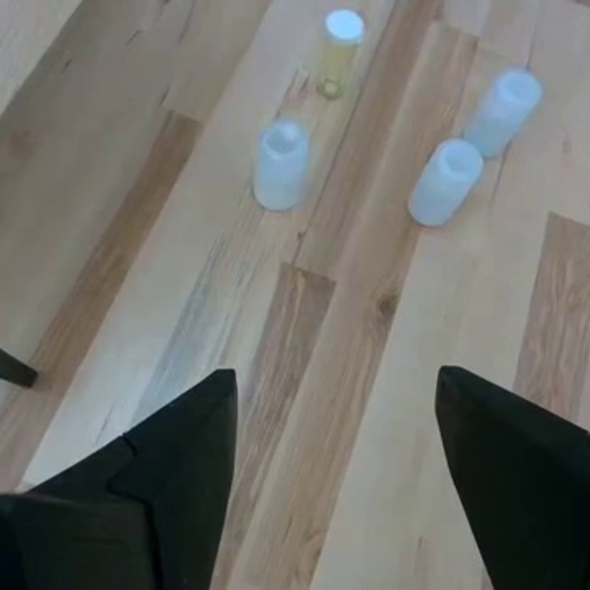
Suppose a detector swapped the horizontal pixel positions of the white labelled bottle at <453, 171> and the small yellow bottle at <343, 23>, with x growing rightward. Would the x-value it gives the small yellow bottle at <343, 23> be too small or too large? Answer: too large
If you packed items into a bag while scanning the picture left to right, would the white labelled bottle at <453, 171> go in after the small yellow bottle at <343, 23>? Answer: yes
